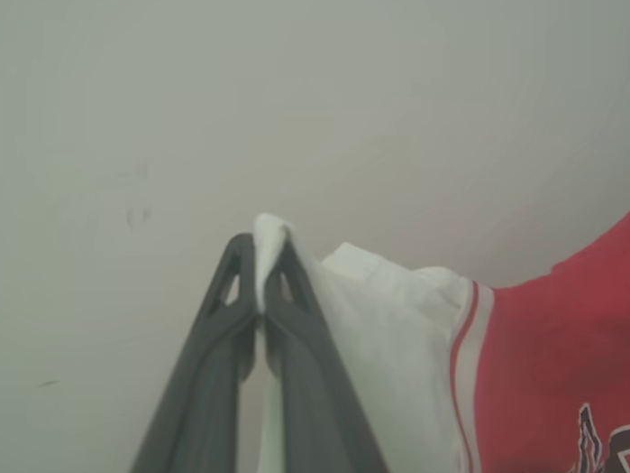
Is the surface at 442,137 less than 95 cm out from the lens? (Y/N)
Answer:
Y.
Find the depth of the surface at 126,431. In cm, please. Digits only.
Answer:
35
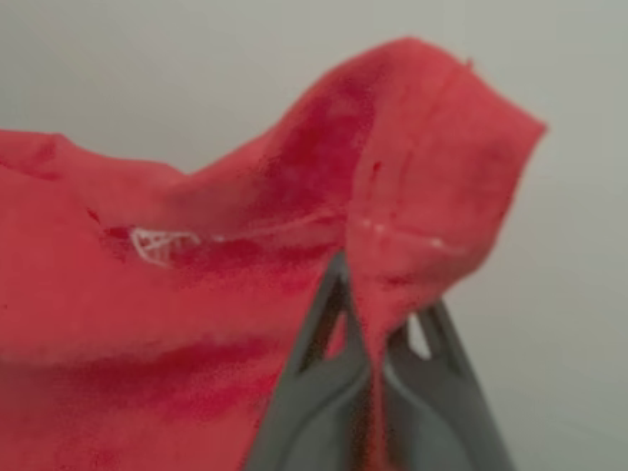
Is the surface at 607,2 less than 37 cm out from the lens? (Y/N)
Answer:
Y.
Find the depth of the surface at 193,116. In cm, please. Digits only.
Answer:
36
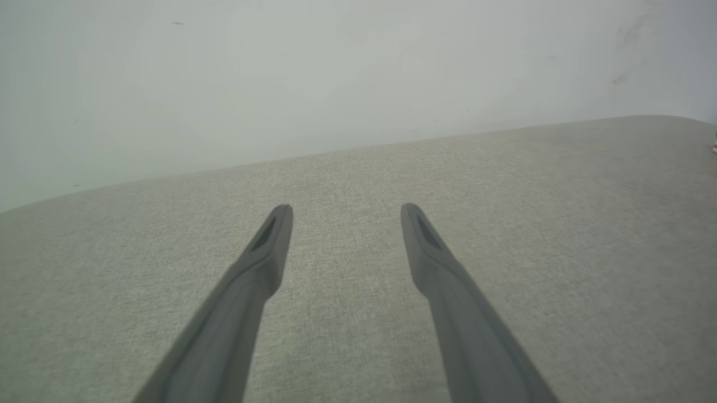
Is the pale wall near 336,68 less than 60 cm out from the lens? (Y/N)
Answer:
Y.
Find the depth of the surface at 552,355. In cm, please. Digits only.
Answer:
14
